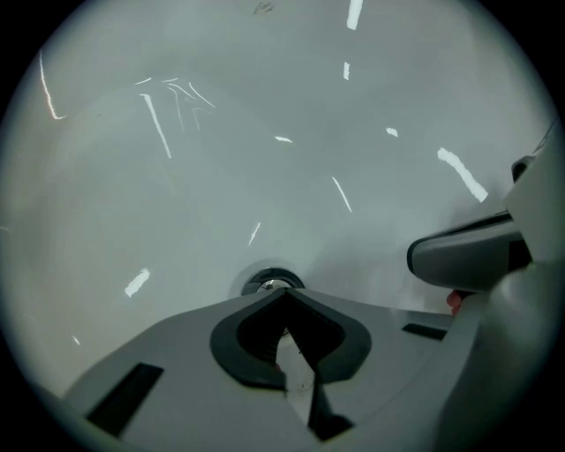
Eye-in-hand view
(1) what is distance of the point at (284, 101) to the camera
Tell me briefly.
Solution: 15.5cm from the camera.
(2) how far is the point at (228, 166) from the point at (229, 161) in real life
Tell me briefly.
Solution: Estimated: 0.7cm.
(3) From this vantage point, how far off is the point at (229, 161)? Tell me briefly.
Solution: Somewhere near 14.3cm.
